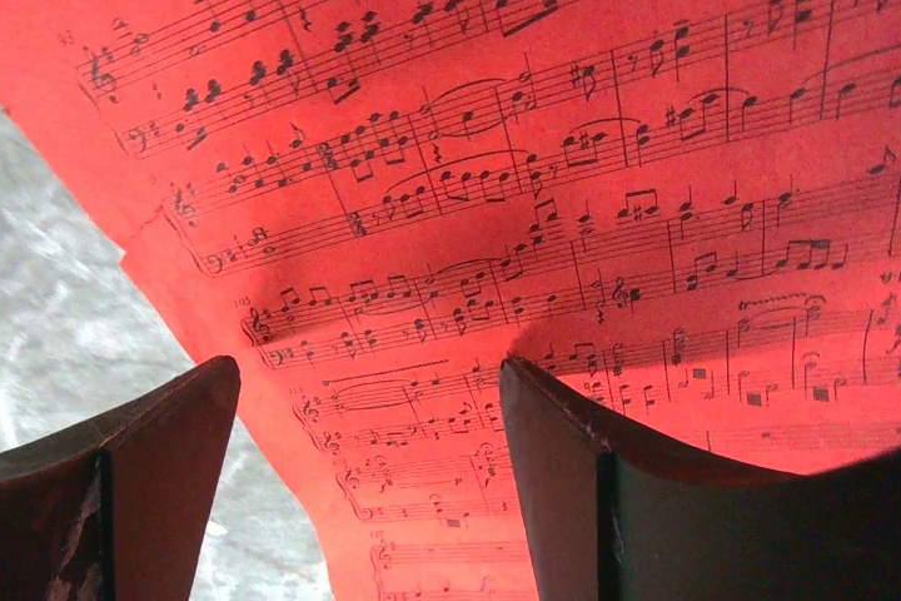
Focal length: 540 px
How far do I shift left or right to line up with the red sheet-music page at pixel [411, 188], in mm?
11 to the right
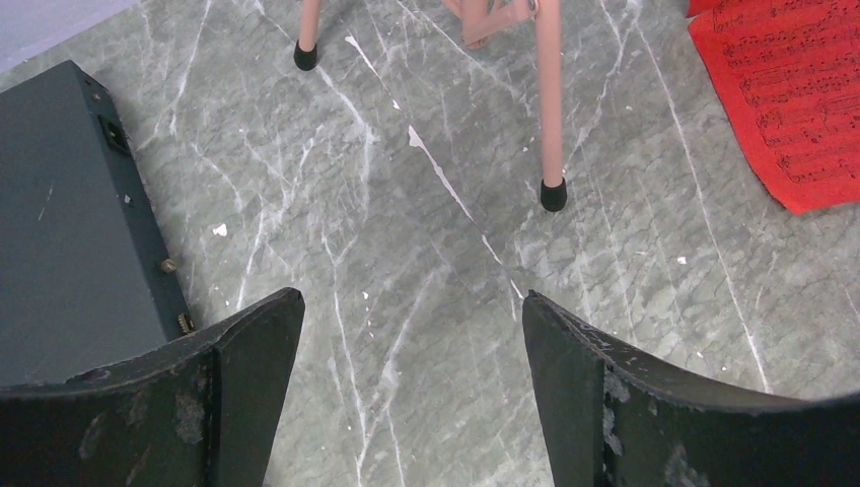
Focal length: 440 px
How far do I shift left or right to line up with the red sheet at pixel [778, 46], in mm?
295 to the right
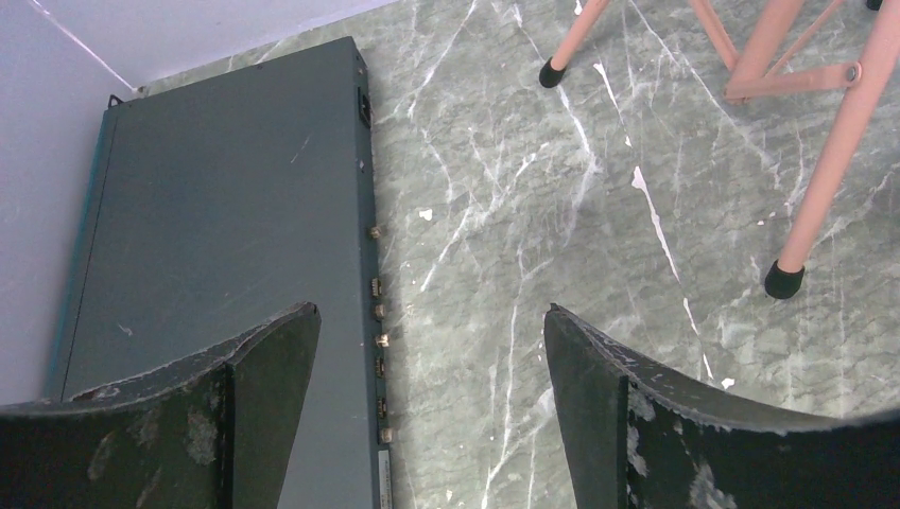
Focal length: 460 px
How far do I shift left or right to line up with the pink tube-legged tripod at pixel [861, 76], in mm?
195 to the right
